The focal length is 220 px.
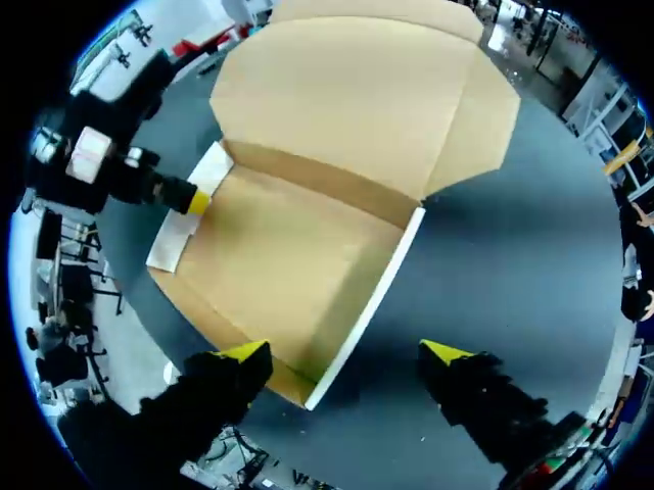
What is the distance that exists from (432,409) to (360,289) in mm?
123

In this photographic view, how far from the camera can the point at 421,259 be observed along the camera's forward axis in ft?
0.534

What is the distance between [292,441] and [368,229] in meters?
0.202

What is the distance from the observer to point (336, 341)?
6.03 inches

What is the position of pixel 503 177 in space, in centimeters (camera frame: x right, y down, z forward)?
(17.7, -9.3, 17.2)

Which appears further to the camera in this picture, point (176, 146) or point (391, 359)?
point (176, 146)

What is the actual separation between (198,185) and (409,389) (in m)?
0.265

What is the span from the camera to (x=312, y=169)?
0.152m

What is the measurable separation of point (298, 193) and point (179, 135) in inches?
11.08

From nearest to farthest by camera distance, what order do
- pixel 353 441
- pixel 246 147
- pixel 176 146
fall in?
pixel 353 441 < pixel 246 147 < pixel 176 146

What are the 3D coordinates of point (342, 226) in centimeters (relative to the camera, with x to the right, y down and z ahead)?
(0.1, -2.9, 17.1)

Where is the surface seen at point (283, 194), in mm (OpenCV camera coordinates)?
(-53, -61, 182)

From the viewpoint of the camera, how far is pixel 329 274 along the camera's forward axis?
6.46 inches

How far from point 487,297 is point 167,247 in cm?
30.3

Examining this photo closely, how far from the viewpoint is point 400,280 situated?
0.528 ft

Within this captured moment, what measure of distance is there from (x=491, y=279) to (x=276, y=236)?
0.623 ft

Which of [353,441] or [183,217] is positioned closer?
[353,441]

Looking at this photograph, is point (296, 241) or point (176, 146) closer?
point (296, 241)

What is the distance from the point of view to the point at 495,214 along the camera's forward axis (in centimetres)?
16.5

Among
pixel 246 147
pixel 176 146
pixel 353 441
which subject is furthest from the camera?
pixel 176 146

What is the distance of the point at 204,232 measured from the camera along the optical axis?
183 millimetres

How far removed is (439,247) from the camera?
0.536 feet

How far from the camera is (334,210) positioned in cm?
17.4
